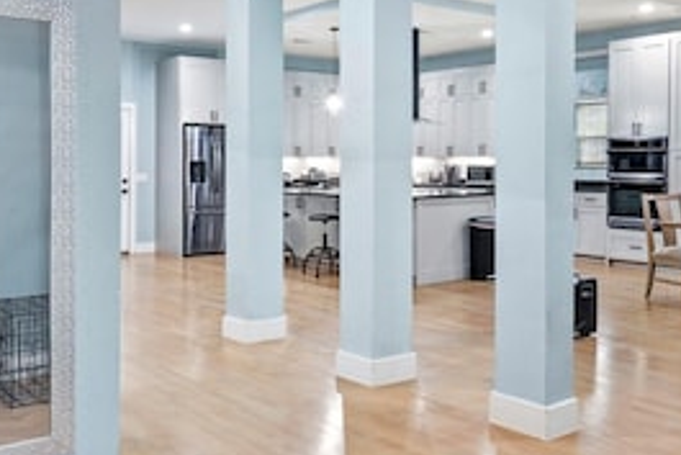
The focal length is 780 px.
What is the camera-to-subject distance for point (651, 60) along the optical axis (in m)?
9.01

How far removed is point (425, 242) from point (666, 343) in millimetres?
2792

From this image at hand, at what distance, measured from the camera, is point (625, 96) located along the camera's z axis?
9.29 m

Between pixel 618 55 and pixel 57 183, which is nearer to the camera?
pixel 57 183

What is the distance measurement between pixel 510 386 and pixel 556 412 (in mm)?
239

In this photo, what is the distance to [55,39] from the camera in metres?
2.22

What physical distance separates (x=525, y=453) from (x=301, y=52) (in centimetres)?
878

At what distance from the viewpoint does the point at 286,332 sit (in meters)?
5.75

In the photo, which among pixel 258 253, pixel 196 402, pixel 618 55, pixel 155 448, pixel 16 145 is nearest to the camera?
pixel 16 145

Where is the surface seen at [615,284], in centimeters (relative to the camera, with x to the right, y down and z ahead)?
(274, 54, 791)

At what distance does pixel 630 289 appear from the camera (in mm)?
7606

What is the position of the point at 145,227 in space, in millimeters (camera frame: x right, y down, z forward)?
(-2697, -26, 10879)

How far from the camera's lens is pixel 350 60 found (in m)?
4.60

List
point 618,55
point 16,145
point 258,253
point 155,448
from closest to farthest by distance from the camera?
point 16,145 < point 155,448 < point 258,253 < point 618,55

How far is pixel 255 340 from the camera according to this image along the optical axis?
5489 millimetres

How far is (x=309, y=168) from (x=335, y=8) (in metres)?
4.54

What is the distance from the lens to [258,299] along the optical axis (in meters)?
5.56

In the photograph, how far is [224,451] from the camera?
11.5 feet

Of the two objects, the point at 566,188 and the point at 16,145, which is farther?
the point at 566,188

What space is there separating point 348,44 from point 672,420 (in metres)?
2.65

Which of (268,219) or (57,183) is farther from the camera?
(268,219)

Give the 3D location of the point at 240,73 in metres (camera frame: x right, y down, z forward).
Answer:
(-0.71, -1.10, 5.49)

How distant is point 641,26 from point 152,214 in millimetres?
6825
